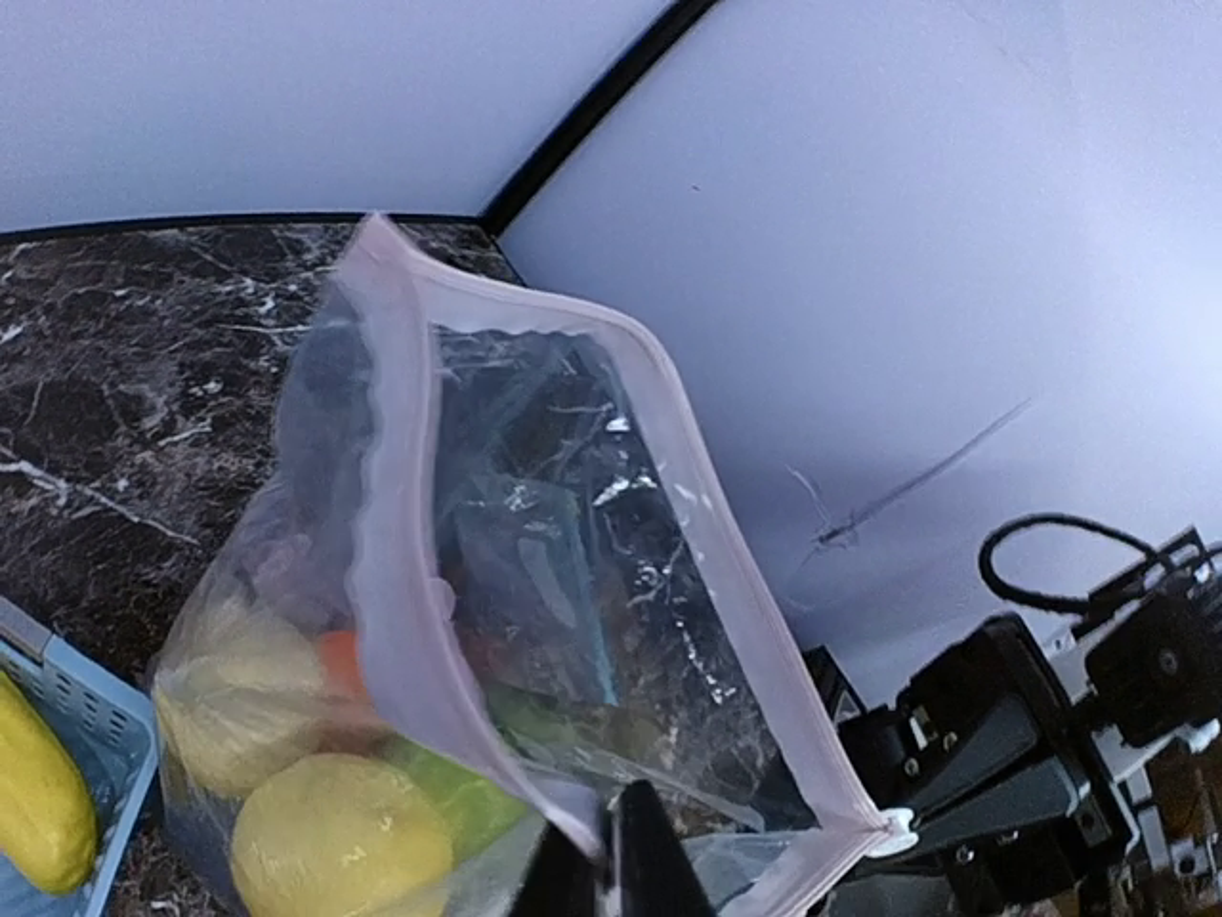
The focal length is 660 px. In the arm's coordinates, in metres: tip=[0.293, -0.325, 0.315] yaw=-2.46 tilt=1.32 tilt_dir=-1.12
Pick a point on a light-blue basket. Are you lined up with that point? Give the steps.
Light-blue basket: pixel (100, 715)
Going straight down, the gripper lands at: (229, 891)
Gap right in the picture ≈ -0.088 m
Gap up in the picture ≈ 0.051 m
Picture right, in the arm's axes = (cos(yaw), sin(yaw)) = (cos(-2.46), sin(-2.46)) = (-0.777, -0.630)
Picture up, in the arm's axes = (-sin(yaw), cos(yaw)) = (0.630, -0.777)
Move = gap right × picture right + gap up × picture up = -0.088 × (-0.777, -0.630) + 0.051 × (0.630, -0.777) = (0.101, 0.016) m
New position = tip + move = (0.293, -0.325) + (0.101, 0.016) = (0.394, -0.309) m
Distance to move = √(0.101² + 0.016²) = 0.102 m
Lined up (within 0.02 m)? 0.102 ≥ 0.02, so no
